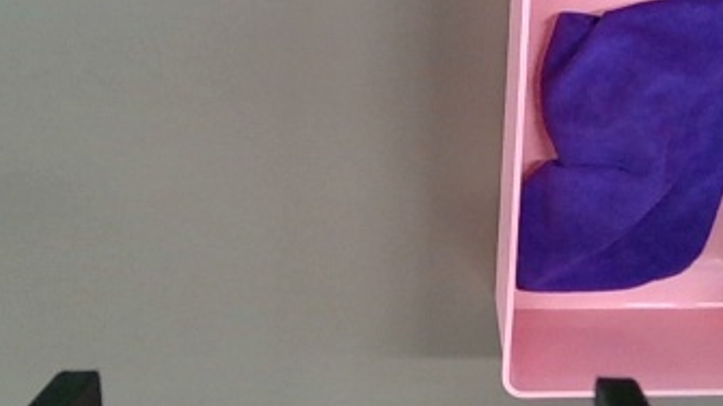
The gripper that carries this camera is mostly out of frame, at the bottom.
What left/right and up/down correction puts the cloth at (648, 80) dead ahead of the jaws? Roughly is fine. Right by 175 millimeters, then up by 19 millimeters.
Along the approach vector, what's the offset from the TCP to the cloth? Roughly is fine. 404 millimeters.
